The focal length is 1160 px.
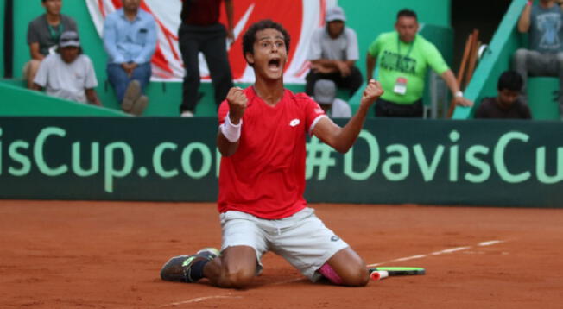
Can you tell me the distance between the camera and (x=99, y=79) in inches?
656

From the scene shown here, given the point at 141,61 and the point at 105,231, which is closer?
the point at 105,231

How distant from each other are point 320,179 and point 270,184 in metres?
6.03

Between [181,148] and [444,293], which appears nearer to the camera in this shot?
[444,293]

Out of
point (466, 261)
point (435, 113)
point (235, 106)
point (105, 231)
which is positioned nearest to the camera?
point (235, 106)

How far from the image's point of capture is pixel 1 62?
670 inches

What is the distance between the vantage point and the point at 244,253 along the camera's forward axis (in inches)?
271

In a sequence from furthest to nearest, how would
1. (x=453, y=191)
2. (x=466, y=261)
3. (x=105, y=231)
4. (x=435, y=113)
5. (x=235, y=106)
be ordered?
(x=435, y=113) → (x=453, y=191) → (x=105, y=231) → (x=466, y=261) → (x=235, y=106)

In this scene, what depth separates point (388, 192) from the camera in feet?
42.6

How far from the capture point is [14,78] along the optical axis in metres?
16.8

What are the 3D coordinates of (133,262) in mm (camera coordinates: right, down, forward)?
(-1046, 765, 8180)

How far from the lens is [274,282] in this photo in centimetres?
722

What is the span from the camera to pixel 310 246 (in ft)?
23.2

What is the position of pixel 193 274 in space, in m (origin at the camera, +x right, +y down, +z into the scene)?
(-0.54, 0.74, 7.12)

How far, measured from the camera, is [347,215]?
1191 centimetres

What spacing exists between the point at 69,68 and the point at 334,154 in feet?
12.5

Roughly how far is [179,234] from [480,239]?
8.57 ft

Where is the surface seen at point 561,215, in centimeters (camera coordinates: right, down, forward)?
(292, 63, 1206)

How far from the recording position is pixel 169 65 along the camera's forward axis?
17.0 metres

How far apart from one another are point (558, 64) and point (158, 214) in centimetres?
573

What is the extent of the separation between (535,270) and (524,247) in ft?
4.97

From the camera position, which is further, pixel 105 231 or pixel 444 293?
pixel 105 231

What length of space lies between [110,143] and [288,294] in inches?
280
